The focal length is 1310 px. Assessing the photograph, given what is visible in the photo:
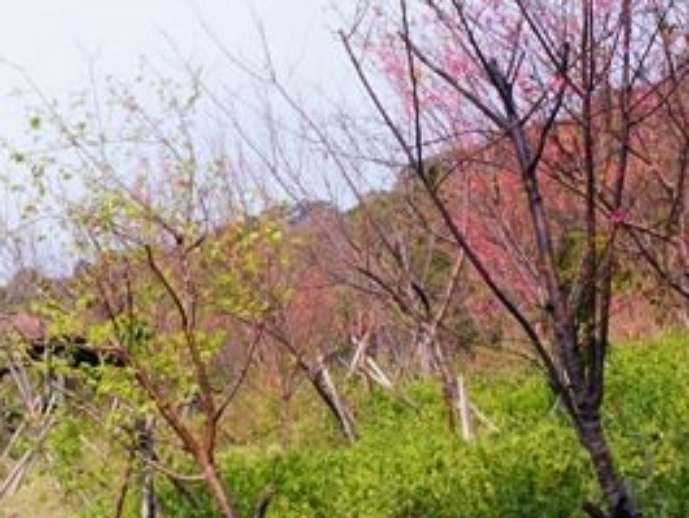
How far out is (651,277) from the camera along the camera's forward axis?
1579cm

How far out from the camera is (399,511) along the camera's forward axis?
31.9 ft

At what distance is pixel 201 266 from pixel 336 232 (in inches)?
183

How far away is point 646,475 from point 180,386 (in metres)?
3.80

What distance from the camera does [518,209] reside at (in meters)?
13.2

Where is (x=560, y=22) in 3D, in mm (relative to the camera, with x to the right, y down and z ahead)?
(1107, -1220, 6804)

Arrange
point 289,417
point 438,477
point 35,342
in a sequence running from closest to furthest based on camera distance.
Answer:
point 438,477, point 35,342, point 289,417

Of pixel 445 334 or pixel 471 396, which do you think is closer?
pixel 471 396

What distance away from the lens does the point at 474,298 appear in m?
16.9

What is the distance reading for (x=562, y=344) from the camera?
5.85 m

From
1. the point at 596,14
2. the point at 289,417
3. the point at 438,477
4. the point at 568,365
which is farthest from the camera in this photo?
the point at 289,417

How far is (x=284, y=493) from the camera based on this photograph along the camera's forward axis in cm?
1108

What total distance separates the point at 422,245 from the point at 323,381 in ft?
13.7

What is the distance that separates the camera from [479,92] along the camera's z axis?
30.4 ft

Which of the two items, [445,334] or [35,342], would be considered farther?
[445,334]

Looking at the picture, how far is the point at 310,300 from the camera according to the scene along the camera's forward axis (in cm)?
1735

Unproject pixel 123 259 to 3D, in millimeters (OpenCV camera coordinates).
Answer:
(-1836, 0, 10772)

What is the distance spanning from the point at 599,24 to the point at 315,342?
10.4 meters

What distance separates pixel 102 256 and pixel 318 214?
473 cm

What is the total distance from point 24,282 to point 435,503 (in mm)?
7251

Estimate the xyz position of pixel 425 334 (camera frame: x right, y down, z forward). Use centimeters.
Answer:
(86, 81, 1428)

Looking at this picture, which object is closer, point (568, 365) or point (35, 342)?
point (568, 365)

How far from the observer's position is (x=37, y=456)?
13.6 meters
